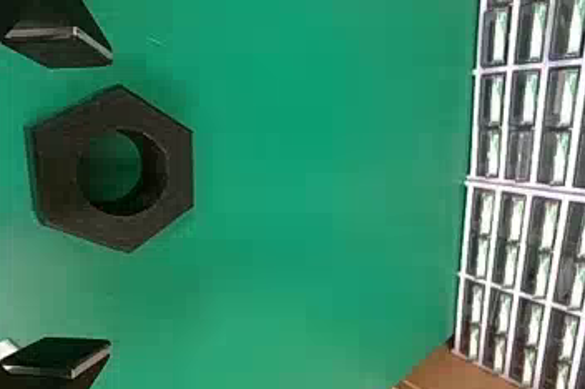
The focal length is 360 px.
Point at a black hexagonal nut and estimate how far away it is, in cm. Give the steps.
Pixel: (118, 223)
Opposite edges: (104, 89), (121, 250)
Apparent span = √((121 - 104)² + (250 - 89)²) = 162 px
Physical span ≈ 9.2 cm
Distance from the camera = focal length × physical span / apparent span = 360 × 9.2 / 162 = 20.4 cm
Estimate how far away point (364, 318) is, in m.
0.46
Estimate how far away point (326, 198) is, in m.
0.39
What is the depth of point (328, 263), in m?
0.40
